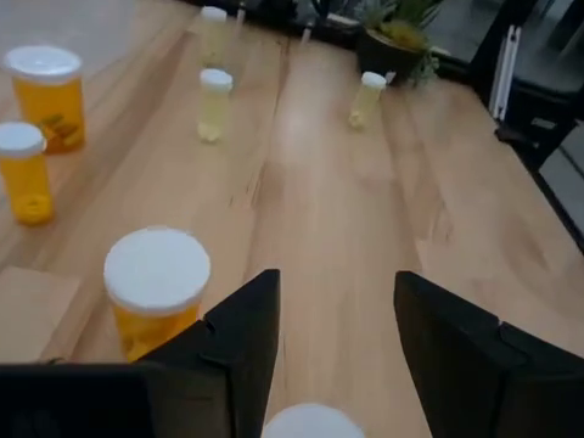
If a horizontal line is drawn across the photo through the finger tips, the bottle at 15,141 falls above it.
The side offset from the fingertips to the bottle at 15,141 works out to 166 mm left.
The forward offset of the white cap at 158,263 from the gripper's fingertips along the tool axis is 58 mm.
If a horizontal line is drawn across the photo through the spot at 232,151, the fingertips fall below it.
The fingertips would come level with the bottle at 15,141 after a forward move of 113 mm.
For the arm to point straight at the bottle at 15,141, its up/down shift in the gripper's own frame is 25 mm up.
